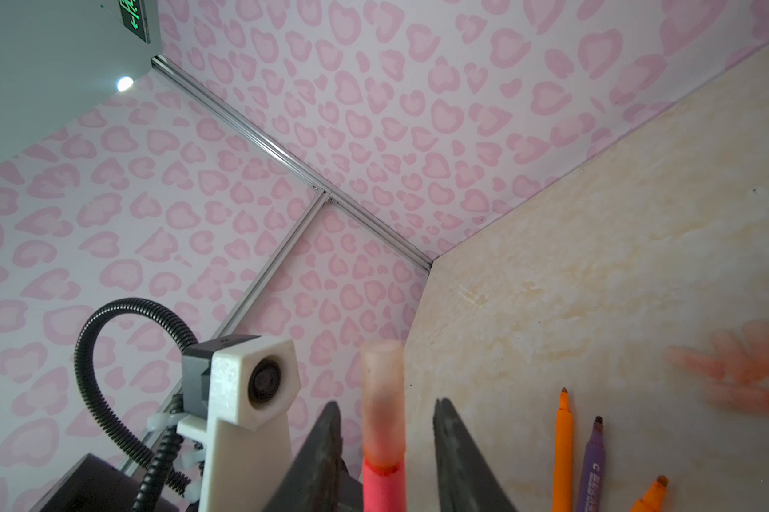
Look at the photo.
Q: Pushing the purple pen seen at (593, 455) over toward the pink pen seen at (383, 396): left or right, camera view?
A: Left
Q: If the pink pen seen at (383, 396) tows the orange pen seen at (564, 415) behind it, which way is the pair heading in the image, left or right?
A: Left
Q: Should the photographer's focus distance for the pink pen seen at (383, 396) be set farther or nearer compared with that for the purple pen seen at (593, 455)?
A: Nearer
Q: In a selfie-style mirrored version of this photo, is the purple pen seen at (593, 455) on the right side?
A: No
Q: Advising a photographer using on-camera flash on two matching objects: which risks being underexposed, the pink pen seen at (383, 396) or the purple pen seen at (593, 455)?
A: The purple pen
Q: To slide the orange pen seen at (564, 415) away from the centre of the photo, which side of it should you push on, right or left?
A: Left
